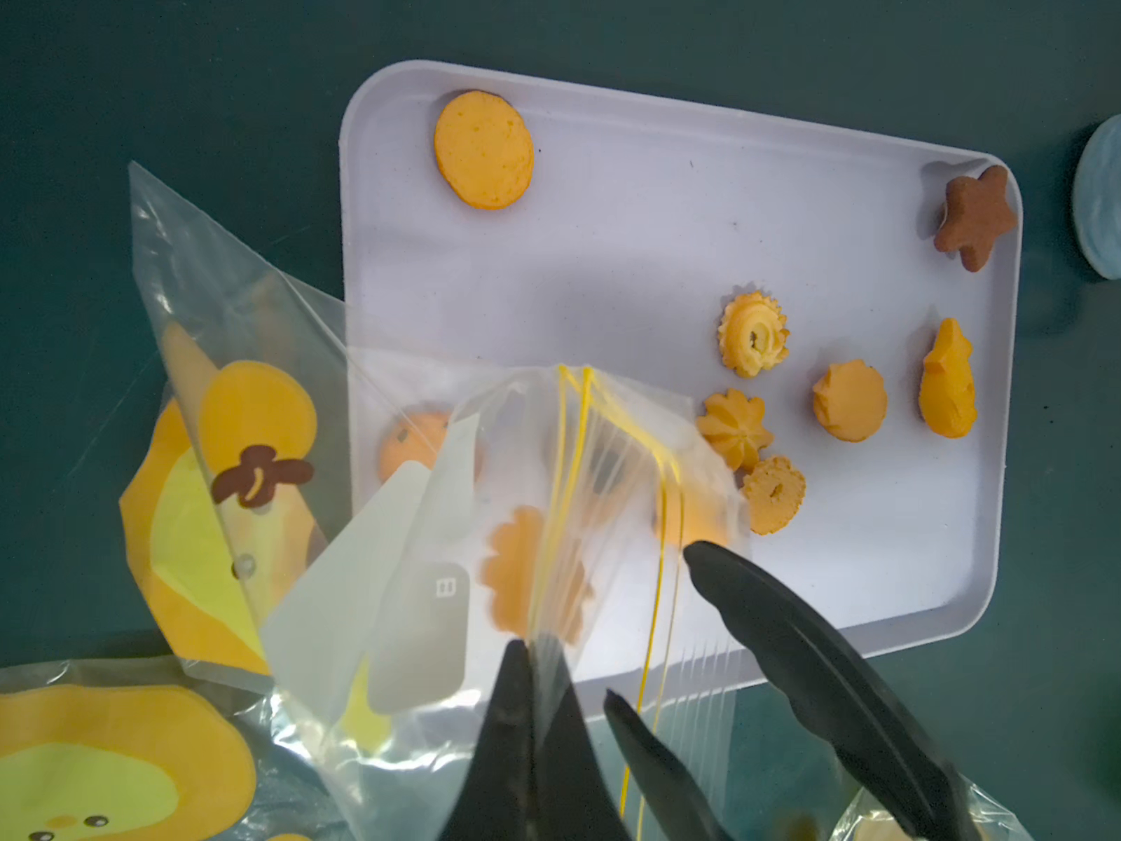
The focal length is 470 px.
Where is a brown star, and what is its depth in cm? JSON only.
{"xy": [976, 215], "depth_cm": 26.2}
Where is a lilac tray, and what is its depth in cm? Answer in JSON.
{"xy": [629, 240], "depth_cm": 21.9}
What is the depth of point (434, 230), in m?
0.195
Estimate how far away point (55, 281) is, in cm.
16.3
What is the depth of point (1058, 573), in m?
0.330
